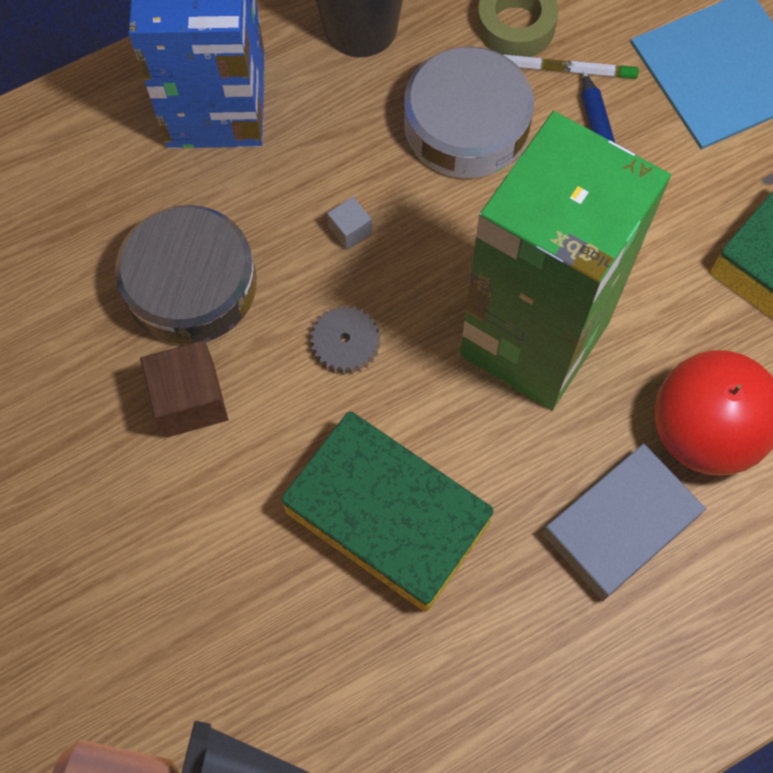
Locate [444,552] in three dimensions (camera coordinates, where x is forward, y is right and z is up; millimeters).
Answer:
(674, 33, -94)

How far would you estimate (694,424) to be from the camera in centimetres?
66.9

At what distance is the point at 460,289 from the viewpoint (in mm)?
764

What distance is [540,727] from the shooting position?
669 millimetres

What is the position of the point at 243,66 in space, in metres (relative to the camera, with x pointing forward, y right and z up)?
(0.717, -0.087, 0.193)

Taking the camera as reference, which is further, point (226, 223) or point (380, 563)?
point (226, 223)

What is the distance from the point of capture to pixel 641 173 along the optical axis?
1.908 feet

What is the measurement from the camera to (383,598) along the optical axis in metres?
0.695

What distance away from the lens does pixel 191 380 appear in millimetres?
701

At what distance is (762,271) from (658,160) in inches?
4.54

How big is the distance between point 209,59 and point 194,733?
1.485ft

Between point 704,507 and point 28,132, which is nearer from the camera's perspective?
point 704,507

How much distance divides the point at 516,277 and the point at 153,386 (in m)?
0.231

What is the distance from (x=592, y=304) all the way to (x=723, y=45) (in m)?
0.334

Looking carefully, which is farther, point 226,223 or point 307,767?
point 226,223

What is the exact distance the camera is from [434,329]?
75.4 centimetres

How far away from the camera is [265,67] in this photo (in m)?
0.825
